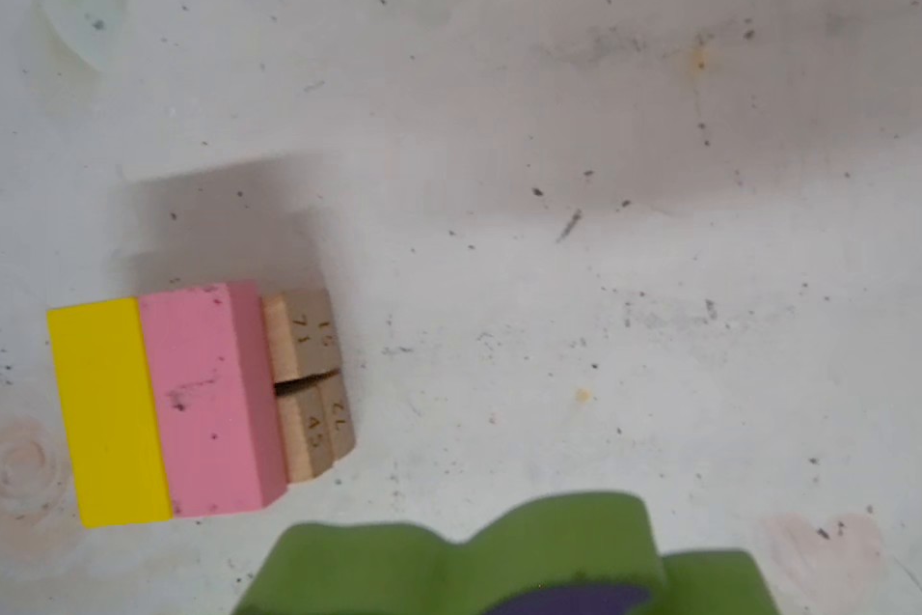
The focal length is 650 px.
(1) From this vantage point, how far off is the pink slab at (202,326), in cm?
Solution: I'd estimate 17.7 cm.
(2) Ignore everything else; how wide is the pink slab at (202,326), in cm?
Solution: Something like 3.2 cm.
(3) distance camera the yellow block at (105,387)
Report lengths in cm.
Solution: Roughly 18.3 cm.
